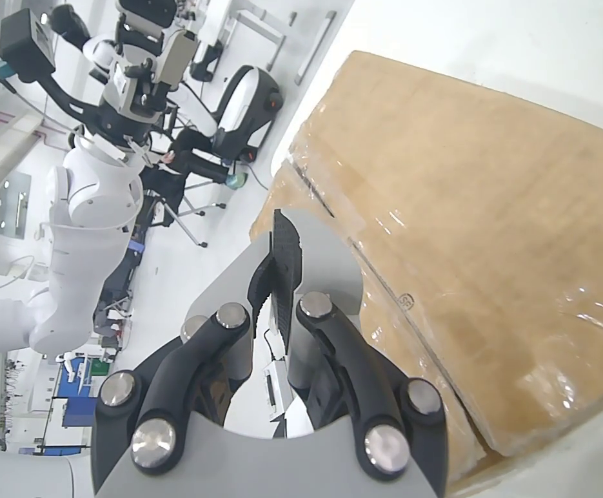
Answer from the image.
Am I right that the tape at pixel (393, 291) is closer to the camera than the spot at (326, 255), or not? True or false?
false

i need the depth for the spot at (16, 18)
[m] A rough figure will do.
It's about 0.22 metres away.

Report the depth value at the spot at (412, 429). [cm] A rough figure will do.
Looks like 7 centimetres.

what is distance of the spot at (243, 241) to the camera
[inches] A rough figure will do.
It's roughly 85 inches from the lens.

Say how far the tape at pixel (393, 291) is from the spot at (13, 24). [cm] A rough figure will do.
Around 37 centimetres, point to point.

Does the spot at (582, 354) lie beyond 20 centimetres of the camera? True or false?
false

